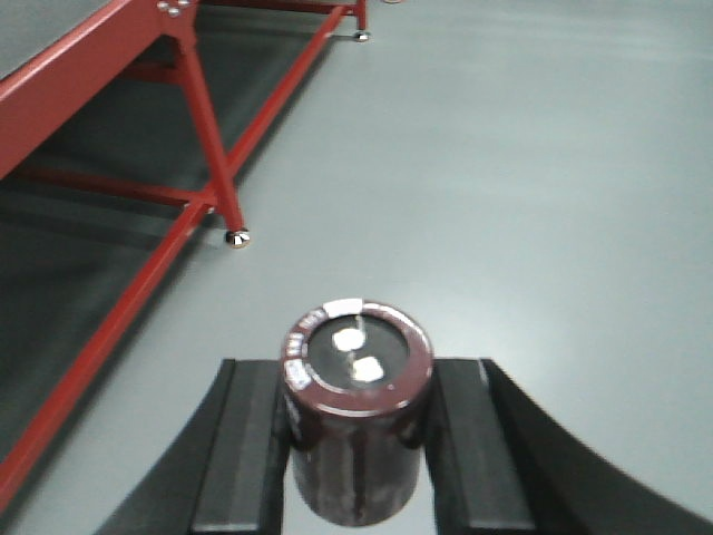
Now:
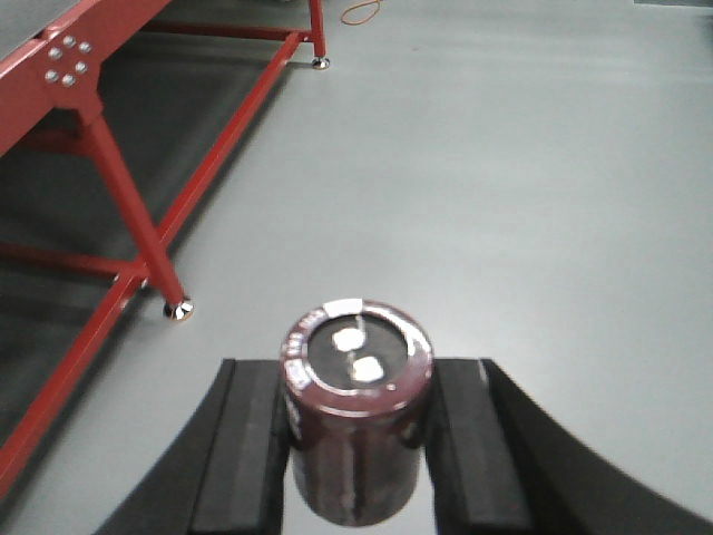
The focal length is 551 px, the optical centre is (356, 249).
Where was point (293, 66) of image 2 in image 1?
[336, 38]
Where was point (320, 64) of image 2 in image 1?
[361, 36]
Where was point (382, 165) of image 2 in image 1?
[421, 126]
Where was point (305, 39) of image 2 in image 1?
[349, 13]
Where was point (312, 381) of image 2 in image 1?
moved
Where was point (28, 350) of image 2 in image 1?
[104, 268]
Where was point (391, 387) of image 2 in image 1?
moved
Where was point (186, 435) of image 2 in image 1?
on the gripper
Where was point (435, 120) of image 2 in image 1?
[470, 88]
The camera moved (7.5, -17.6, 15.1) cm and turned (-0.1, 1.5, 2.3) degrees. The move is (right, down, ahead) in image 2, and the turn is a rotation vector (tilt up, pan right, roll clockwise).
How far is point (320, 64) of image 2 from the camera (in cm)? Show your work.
Match in image 1: (361, 36)
Lens distortion: small
With the camera's turn undone = (361, 36) rotated by (0.1, -1.5, -2.3) degrees = (338, 35)
Parallax in y = 35 - 64 = -29 px
Pixels from centre = 35 - 249 = -214 px
Depth = (focal length · move down - pixels from centre · move ahead) / parallax = (551 · (-17.6) - (-214) · 15.1) / (-29) = (-9697.6 - (-3231.4)) / (-29) = -6466.2 / (-29) = 223.0 cm
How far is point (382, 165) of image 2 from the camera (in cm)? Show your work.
Match in image 1: (421, 126)
Lens distortion: small
With the camera's turn undone = (421, 126) rotated by (0.1, -1.5, -2.3) degrees = (401, 123)
Parallax in y = 123 - 165 = -42 px
Pixels from centre = 123 - 249 = -126 px
Depth = (focal length · move down - pixels from centre · move ahead) / parallax = (551 · (-17.6) - (-126) · 15.1) / (-42) = (-9697.6 - (-1902.6)) / (-42) = -7795 / (-42) = 185.6 cm
